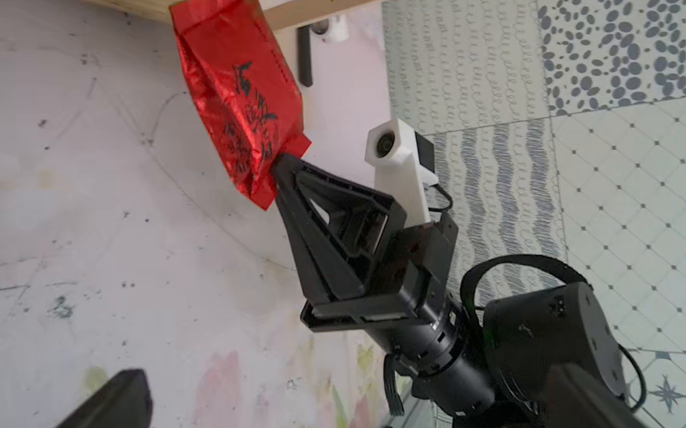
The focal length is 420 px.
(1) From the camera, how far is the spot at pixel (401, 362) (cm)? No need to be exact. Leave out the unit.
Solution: 27
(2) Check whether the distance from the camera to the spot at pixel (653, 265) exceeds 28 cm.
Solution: yes
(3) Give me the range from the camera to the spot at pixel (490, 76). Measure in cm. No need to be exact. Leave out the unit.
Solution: 73
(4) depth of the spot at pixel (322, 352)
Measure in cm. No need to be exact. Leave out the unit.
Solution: 50
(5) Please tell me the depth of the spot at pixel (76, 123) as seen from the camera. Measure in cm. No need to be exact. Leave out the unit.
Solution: 26
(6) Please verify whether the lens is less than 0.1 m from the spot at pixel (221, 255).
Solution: no
